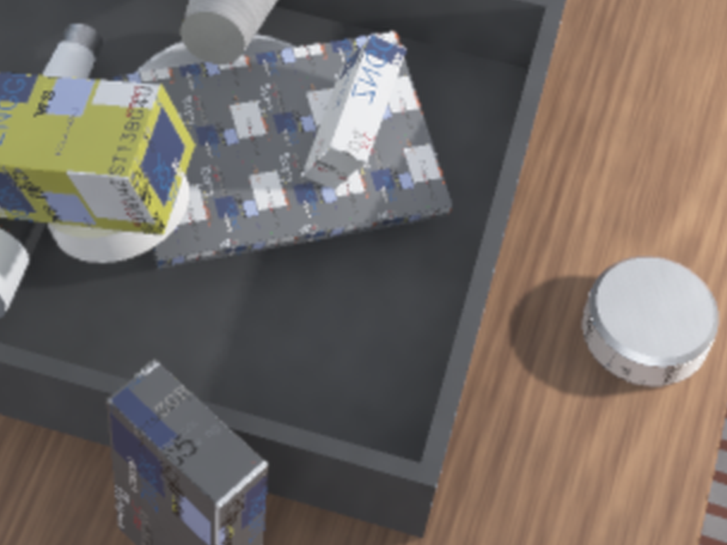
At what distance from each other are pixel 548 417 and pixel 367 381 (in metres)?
0.121

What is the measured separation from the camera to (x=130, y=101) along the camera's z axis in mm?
1075

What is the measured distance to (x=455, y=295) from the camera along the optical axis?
1.219 meters

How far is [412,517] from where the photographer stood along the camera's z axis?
1105 mm

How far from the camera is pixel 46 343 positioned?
3.853 feet

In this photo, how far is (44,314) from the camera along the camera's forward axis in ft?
3.891

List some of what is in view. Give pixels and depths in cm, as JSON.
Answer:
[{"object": "box", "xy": [17, 147], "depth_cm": 107.7}, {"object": "book", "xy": [271, 149], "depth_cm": 121.4}]

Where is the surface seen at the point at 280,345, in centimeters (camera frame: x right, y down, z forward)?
(-5.5, 4.9, 118.8)

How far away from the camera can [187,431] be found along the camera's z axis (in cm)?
95.8

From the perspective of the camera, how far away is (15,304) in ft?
3.898

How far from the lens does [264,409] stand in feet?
3.809

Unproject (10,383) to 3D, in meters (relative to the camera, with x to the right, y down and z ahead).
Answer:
(-0.222, 0.070, 1.105)
